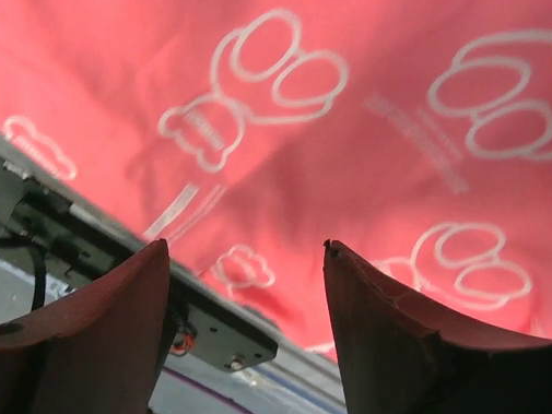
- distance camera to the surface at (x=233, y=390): 0.389 m
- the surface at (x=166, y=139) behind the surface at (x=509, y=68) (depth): 0.044 m
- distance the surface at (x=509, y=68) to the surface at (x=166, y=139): 0.106 m
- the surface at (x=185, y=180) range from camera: 0.163 m
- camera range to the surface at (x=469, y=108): 0.117 m
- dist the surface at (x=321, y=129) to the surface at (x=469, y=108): 0.044 m
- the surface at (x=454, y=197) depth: 0.135 m
